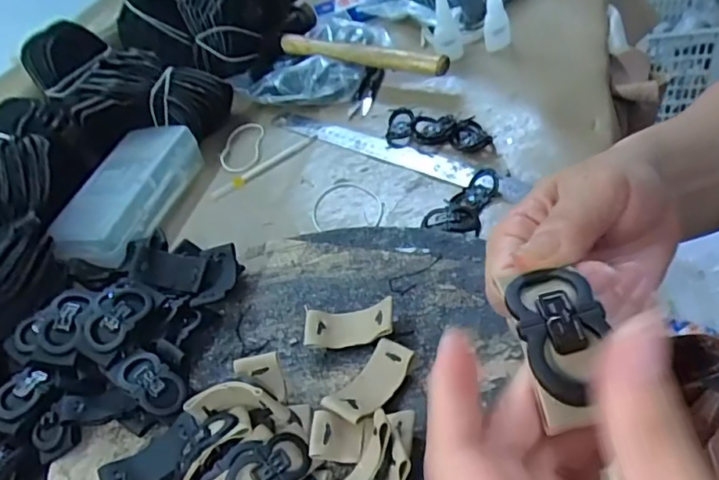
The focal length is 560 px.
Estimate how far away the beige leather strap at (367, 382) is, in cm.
33.3
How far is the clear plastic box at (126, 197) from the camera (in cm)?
51.5
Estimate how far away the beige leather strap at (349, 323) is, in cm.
36.5
